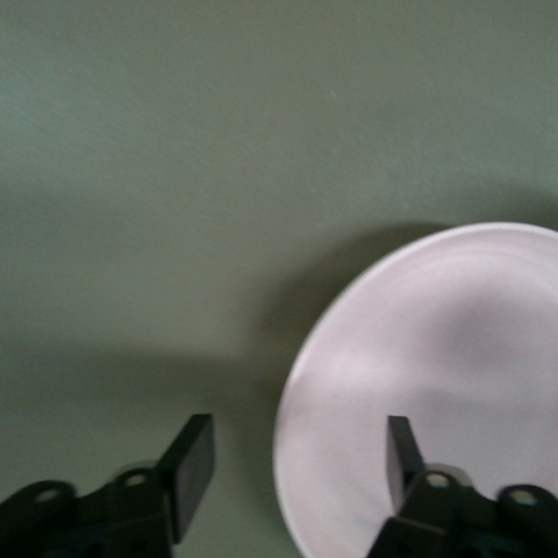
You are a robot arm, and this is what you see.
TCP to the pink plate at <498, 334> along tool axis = 6.3 centimetres
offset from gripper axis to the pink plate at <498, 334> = right 9.6 centimetres, then up 3.2 centimetres
